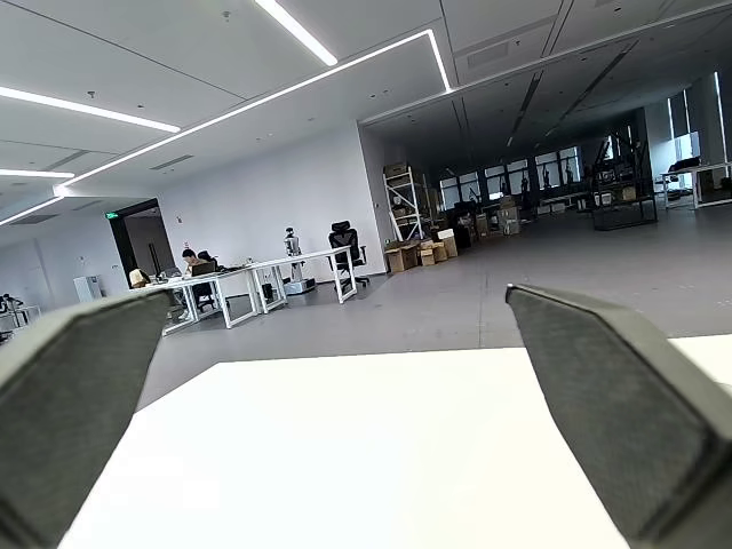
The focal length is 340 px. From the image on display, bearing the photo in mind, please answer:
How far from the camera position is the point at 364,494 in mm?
307

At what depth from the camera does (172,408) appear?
2.061 feet

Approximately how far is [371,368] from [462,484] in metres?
0.337

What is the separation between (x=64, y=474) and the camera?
0.066 m

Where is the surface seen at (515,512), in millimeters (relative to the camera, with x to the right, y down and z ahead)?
(113, 167, 258)

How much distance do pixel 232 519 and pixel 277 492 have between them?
4.3 centimetres

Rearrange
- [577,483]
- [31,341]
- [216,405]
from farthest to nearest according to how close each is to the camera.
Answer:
1. [216,405]
2. [577,483]
3. [31,341]

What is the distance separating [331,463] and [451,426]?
0.138 meters

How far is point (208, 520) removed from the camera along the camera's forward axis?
31.3 centimetres

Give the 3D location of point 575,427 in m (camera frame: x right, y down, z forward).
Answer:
(0.044, 0.029, 0.071)

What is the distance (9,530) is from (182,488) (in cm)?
37.8

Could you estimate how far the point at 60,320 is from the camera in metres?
0.069

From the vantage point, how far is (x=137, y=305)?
8.4 centimetres

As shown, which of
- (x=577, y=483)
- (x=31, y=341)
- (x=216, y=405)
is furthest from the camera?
(x=216, y=405)

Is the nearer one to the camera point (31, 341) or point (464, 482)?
point (31, 341)

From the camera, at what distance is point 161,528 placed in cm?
31.3

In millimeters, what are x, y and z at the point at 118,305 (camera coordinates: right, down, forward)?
(-56, 4, 79)

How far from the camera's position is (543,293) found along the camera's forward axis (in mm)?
80

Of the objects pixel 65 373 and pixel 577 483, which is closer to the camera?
pixel 65 373

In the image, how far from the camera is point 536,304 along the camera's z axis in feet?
0.263

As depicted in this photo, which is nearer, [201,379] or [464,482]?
[464,482]

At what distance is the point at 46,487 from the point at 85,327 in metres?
0.030
